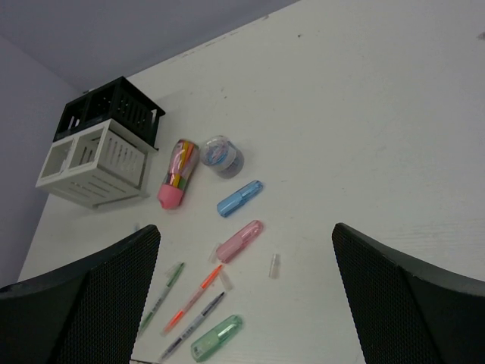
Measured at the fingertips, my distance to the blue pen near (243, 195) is 330 mm.
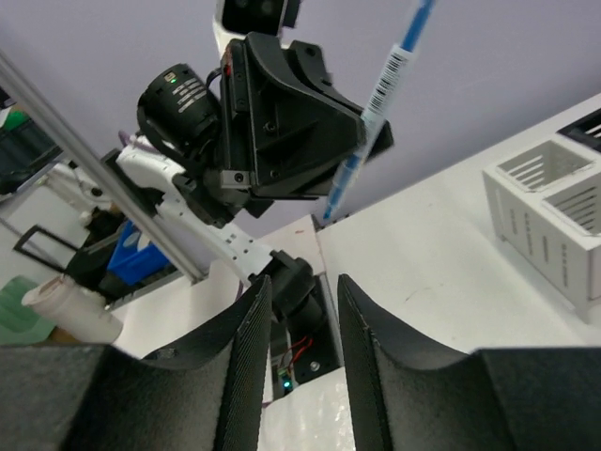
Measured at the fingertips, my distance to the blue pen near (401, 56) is 89 mm.
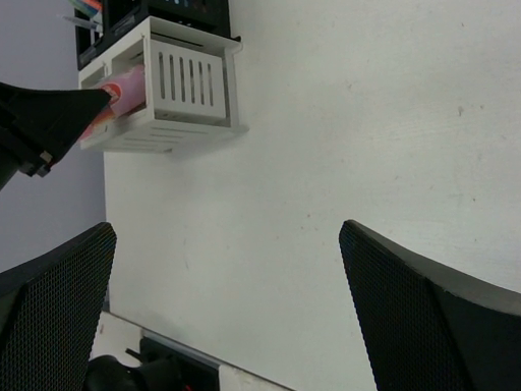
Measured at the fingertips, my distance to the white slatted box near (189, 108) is 295 mm.
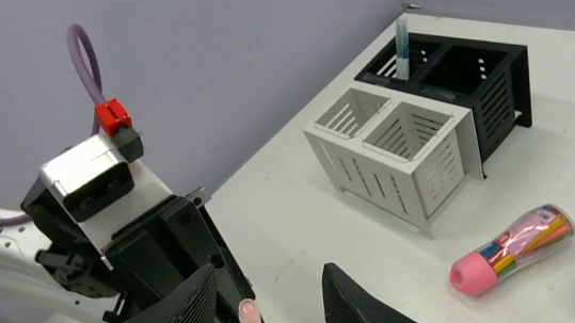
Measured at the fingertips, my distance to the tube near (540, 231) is 398 mm.
